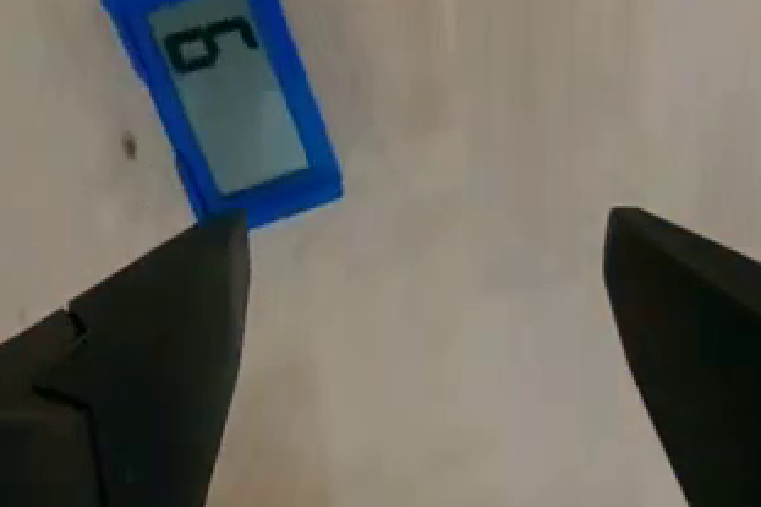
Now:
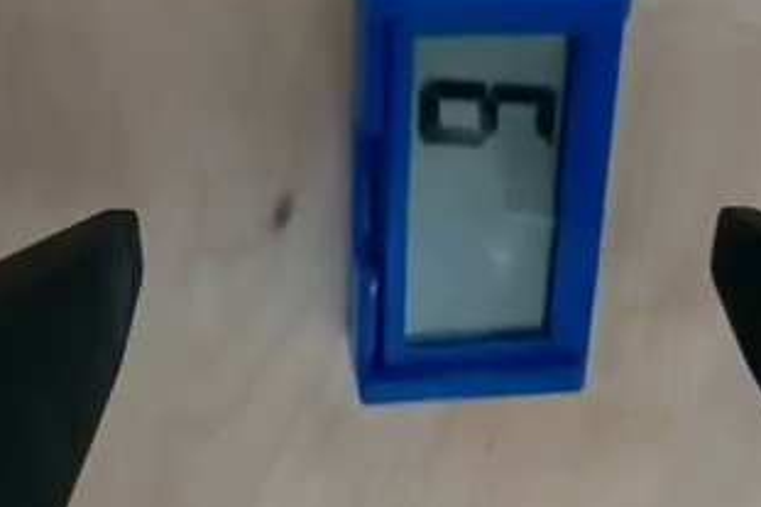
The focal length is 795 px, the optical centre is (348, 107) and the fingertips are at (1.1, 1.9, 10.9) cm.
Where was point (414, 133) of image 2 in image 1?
[172, 70]
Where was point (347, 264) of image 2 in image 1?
[175, 164]
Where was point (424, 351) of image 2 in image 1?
[236, 200]
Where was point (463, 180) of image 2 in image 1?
[214, 87]
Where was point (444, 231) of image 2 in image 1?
[216, 123]
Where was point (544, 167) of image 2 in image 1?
[261, 63]
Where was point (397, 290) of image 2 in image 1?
[202, 168]
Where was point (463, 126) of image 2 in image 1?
[199, 56]
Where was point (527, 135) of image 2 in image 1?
[240, 48]
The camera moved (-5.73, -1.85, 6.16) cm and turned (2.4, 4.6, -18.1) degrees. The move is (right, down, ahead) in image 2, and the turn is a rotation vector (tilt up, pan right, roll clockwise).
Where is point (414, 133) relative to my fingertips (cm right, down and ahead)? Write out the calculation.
In image 1: (172, 70)
Lens distortion: small
Corrected for the turn = (172, 70) rotated by (-2.4, -4.6, 18.1) degrees = (121, 38)
Parallax in x = 121 - 414 = -293 px
Pixels from centre = 121 - 348 = -227 px
Depth = (focal length * move right - pixels from centre * move ahead) / parallax = (795 * (-5.73) - (-227) * 6.16) / (-293) = (-4555.35 - (-1398.32)) / (-293) = -3157.03 / (-293) = 10.8 cm
Right of the camera = (x - centre x) * depth / focal length = (414 - 348) * 10.8 / 795 = 0.9 cm
Down from the camera = (y - centre y) * depth / focal length = (133 - 107) * 10.8 / 795 = 0.4 cm
From the fingertips = (right, down, depth) - fingertips = (0.9, 0.4, 10.8) - (1.1, 1.9, 10.9) = (-0.2, -1.5, -0.1) cm
If I closed now, would that point be between the fingertips? maybe
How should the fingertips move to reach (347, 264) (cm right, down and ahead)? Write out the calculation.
In image 1: (175, 164)
Lens distortion: small
Corrected for the turn = (175, 164) rotated by (-2.4, -4.6, 18.1) degrees = (93, 130)
Parallax in x = 93 - 347 = -254 px
Pixels from centre = 93 - 348 = -255 px
Depth = (focal length * move right - pixels from centre * move ahead) / parallax = (795 * (-5.73) - (-255) * 6.16) / (-254) = (-4555.35 - (-1570.8)) / (-254) = -2984.55 / (-254) = 11.8 cm
Right of the camera = (x - centre x) * depth / focal length = (347 - 348) * 11.8 / 795 = 0.0 cm
Down from the camera = (y - centre y) * depth / focal length = (264 - 107) * 11.8 / 795 = 2.3 cm
From the fingertips = (right, down, depth) - fingertips = (0.0, 2.3, 11.8) - (1.1, 1.9, 10.9) = (-1.1, 0.4, 0.9) cm
If I closed now, would that point be between the fingertips? maybe
